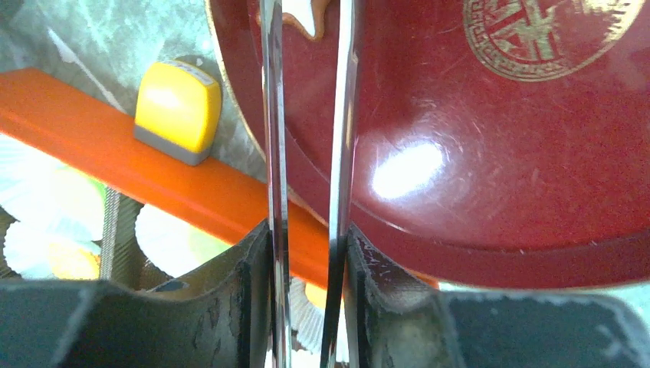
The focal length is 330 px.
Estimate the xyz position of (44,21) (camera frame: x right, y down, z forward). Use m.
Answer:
(-0.169, -0.100, 0.198)

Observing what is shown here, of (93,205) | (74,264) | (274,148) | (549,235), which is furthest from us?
(74,264)

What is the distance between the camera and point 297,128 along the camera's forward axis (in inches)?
7.69

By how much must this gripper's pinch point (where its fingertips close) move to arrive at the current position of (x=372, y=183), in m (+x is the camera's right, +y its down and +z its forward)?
(0.035, -0.019, 0.053)

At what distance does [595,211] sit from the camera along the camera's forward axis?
0.182 m

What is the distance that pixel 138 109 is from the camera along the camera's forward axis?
0.190 meters

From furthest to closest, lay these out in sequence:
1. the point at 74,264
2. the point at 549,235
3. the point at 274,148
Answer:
the point at 74,264 > the point at 549,235 > the point at 274,148

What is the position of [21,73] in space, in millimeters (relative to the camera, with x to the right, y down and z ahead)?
(-188, -70, 204)

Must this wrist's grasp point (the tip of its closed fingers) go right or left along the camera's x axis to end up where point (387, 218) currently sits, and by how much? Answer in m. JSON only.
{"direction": "right", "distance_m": 0.047}

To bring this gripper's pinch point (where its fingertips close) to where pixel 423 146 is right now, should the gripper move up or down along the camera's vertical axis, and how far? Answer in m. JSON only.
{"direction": "up", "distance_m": 0.039}

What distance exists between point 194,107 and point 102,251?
0.120 m

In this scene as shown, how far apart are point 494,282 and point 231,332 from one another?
0.179m

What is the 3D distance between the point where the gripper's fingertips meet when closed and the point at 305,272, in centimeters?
3.9

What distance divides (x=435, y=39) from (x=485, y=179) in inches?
3.23

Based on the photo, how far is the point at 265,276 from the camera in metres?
0.101

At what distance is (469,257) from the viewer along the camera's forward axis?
0.209 m

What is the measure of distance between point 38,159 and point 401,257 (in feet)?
0.849

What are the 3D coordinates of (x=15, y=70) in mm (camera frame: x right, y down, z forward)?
(-192, -72, 204)

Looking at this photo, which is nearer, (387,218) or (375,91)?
(375,91)

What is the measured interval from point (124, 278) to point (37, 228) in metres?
0.079

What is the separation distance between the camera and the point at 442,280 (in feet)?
0.655

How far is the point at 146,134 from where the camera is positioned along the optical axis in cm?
19.6

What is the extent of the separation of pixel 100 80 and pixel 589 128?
282mm

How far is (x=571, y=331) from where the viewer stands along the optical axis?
3.2 centimetres

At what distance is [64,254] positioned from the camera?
27.7cm

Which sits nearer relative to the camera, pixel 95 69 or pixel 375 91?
pixel 375 91
